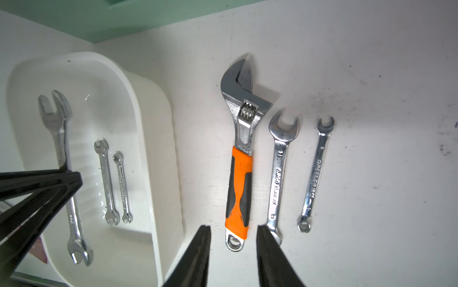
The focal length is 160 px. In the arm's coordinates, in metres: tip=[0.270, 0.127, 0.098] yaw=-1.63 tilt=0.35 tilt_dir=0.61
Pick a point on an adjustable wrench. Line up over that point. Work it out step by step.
Adjustable wrench: at (239, 153)
Spot straight below the gripper: (247, 178)
Offset right in the picture ≈ -0.010 m
Offset up in the picture ≈ 0.025 m
Picture right, in the arm's axes = (cos(yaw), sin(yaw)) = (cos(-1.63), sin(-1.63)) = (-0.059, -0.998)
Picture up, in the arm's axes = (-sin(yaw), cos(yaw)) = (0.998, -0.059)
Move = offset right * picture right + offset up * picture up = -0.010 * (-0.059, -0.998) + 0.025 * (0.998, -0.059) = (0.026, 0.009) m
Goal = tip + move = (0.270, 0.127) + (0.026, 0.009) = (0.296, 0.136) m
Length of the move = sqrt(0.026^2 + 0.009^2) = 0.028 m
Lined up to begin with (within 0.02 m)? 0.028 >= 0.02, so no
